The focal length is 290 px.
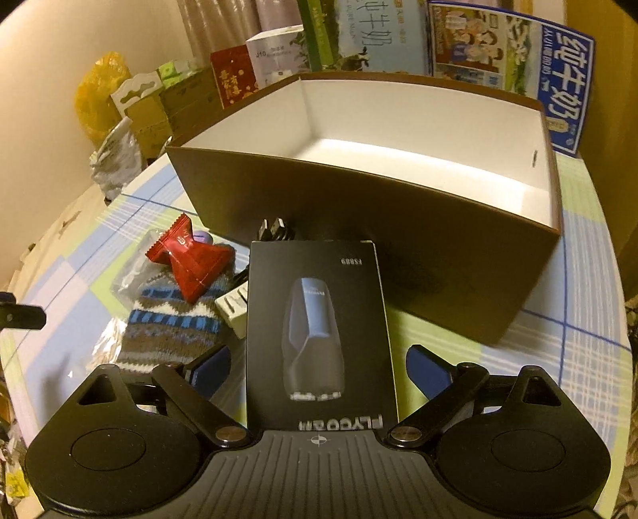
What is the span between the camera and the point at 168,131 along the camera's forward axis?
1.041 metres

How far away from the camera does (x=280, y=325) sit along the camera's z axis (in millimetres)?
160

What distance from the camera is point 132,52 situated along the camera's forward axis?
1150 mm

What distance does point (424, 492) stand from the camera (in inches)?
1.55

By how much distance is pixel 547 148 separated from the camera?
17.3 centimetres

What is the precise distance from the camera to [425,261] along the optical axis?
17.9 cm

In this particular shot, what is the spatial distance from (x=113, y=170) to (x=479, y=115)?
1306mm

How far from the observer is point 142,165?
3.495 feet

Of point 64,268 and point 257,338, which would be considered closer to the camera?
point 257,338

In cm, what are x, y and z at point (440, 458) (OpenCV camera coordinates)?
(2.4, 3.6, 4.7)

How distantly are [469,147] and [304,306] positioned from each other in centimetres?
31.3

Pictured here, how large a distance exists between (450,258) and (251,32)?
5.528 ft

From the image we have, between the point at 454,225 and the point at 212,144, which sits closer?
the point at 454,225

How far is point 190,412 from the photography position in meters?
0.064

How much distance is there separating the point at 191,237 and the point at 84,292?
252 mm

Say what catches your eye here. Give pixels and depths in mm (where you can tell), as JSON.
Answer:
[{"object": "black cable", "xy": [273, 229]}, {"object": "open brown box", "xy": [359, 199], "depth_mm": 173}, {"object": "white plug", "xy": [235, 307], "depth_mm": 208}, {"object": "red snack packet", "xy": [191, 260], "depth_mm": 217}, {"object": "knitted pouch", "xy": [172, 323], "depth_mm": 202}, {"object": "black shaver box", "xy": [319, 339], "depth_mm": 158}]

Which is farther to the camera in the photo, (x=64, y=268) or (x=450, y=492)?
(x=64, y=268)

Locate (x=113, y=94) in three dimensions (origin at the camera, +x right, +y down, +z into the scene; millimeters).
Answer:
(-1020, -908, 1014)
